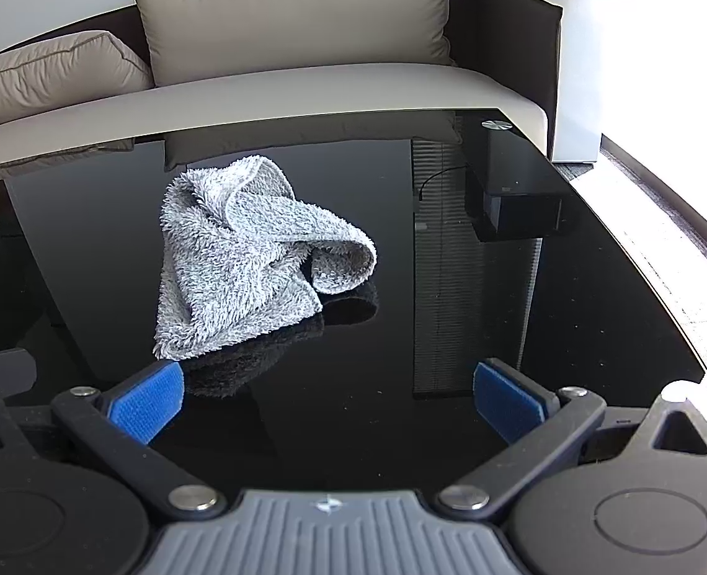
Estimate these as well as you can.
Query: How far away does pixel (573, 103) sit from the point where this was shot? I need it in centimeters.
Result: 143.4 cm.
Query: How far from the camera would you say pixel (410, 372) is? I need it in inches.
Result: 8.6 in.
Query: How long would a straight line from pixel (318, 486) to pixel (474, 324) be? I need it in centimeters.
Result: 12.2 cm.
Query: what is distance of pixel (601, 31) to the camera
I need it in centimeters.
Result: 127.3 cm.
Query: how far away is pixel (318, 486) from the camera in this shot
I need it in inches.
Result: 6.8 in.
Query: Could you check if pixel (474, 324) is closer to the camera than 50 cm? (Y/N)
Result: Y.
